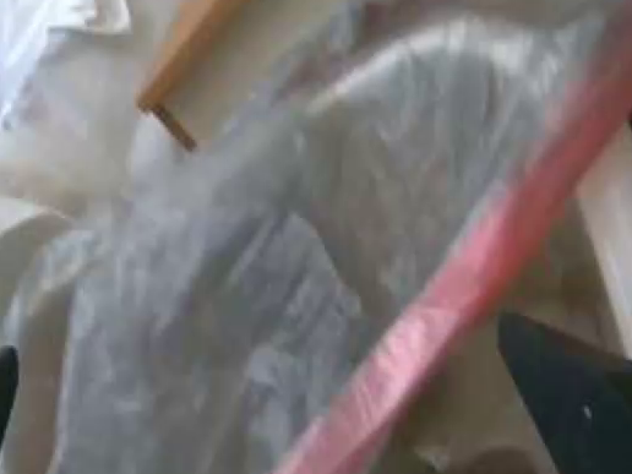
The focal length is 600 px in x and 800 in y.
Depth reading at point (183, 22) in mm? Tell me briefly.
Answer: Estimated at 499 mm.
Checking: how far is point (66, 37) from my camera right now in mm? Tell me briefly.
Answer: Approximately 589 mm.
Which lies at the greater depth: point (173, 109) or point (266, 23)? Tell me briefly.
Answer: Probably point (173, 109).
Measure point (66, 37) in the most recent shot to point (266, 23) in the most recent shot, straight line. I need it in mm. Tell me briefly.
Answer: It's about 271 mm.
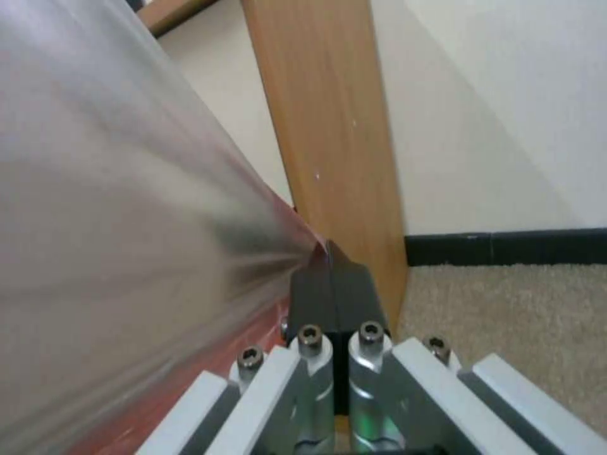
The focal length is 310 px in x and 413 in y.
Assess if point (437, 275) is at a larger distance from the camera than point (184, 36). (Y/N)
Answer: Y
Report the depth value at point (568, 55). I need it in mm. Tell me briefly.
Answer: It's roughly 418 mm from the lens.
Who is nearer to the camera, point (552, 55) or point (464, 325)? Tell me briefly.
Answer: Going with point (552, 55).
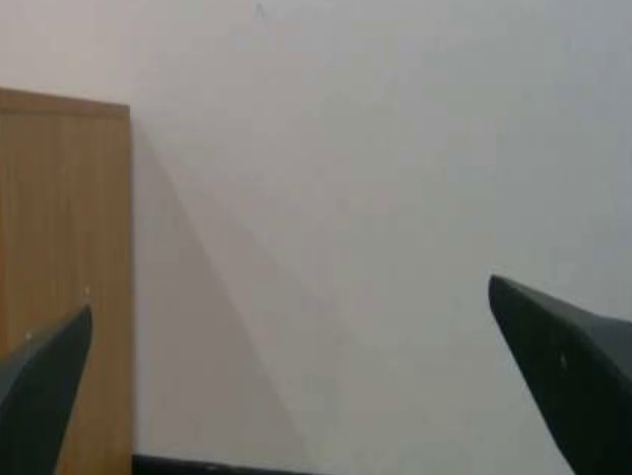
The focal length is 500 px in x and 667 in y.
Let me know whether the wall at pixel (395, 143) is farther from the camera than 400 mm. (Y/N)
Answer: Y
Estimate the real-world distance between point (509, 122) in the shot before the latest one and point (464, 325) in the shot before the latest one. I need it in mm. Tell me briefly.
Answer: 253 mm
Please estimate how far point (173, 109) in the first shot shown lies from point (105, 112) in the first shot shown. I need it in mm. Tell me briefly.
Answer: Just about 120 mm.
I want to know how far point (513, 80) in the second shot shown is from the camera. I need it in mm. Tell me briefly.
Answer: It's about 454 mm away.
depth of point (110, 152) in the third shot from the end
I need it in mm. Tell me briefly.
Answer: About 585 mm.
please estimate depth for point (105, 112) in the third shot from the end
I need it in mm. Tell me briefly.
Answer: I'd say 591 mm.
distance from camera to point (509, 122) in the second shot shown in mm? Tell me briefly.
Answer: Around 477 mm.
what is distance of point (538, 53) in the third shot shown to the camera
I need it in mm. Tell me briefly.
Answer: Somewhere near 685 mm.
